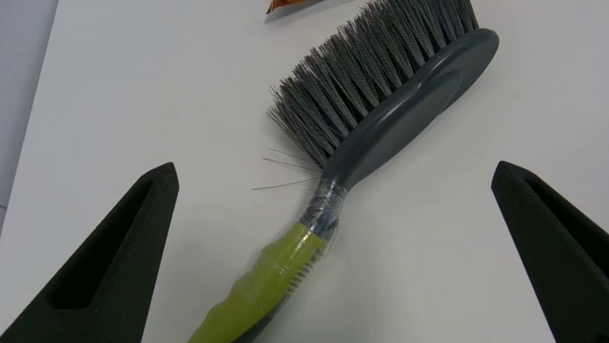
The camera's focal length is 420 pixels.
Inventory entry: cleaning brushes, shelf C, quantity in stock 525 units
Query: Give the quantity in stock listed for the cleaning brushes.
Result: 525 units
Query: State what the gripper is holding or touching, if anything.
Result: The gripper isn't holding anything; its jaws are open.
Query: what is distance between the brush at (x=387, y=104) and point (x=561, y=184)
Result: 10.6 cm
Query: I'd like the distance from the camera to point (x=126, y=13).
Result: 40.2 cm
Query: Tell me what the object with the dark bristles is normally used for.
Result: It is normally used for sweeping up dust and debris.
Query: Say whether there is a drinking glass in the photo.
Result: No, there isn't one.
